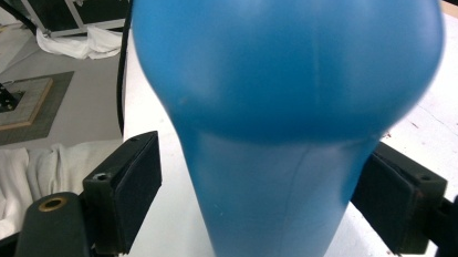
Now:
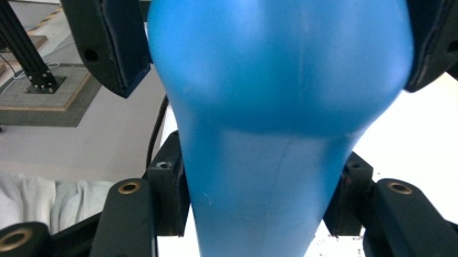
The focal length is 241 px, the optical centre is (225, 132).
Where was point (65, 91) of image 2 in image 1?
[27, 105]
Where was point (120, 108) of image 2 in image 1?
[89, 109]
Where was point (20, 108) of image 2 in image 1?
out of view
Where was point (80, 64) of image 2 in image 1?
[37, 77]
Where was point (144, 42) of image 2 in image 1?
moved
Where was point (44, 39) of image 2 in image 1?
out of view
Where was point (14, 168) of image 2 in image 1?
out of view
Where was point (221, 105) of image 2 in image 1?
moved
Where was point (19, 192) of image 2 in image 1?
out of view
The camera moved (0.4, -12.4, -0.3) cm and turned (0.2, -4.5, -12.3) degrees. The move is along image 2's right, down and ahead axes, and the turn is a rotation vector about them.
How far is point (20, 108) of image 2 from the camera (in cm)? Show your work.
In image 1: out of view, so can't triangulate
Estimated depth ~ 129.3 cm
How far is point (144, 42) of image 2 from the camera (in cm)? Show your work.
In image 1: it moved, so can't triangulate
Estimated depth ~ 6.8 cm
